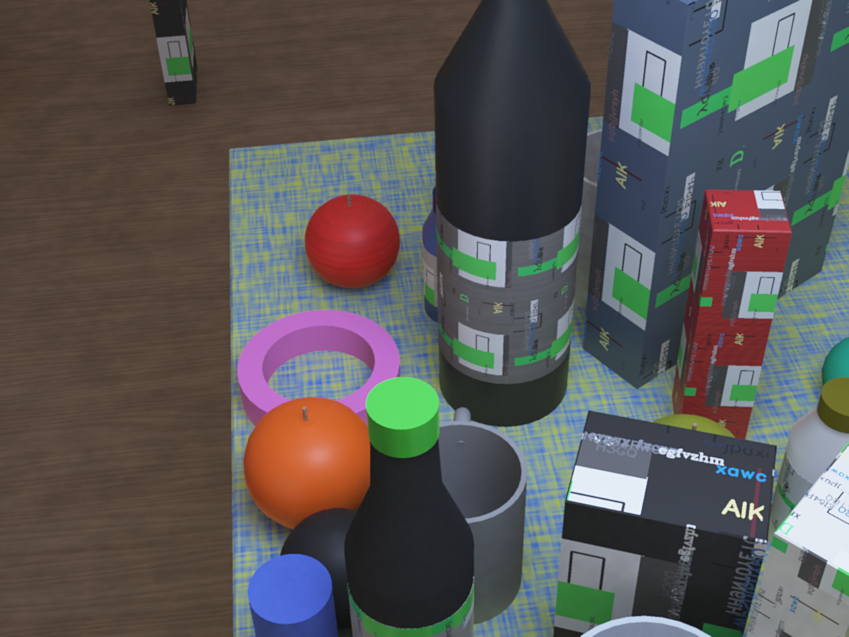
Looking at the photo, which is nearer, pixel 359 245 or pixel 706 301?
pixel 706 301

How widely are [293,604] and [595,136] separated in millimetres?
425

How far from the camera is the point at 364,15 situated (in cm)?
254.8

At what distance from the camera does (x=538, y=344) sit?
0.76 m

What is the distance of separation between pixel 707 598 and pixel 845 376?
0.884 feet

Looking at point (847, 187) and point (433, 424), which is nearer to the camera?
point (433, 424)

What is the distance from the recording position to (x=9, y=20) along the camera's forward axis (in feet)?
8.41

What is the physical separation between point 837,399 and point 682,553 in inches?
6.37

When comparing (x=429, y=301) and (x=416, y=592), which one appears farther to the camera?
(x=429, y=301)

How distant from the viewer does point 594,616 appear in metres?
0.59

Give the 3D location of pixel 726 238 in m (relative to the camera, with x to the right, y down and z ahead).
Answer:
(0.169, -0.045, 0.679)

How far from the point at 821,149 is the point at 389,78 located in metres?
1.62

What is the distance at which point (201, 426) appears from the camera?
166.8 cm

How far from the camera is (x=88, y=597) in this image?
1.46 metres

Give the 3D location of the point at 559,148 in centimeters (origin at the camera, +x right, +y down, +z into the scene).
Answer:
(7.4, -9.3, 66.5)

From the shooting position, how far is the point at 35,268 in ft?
6.35

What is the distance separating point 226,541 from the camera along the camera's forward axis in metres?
1.52
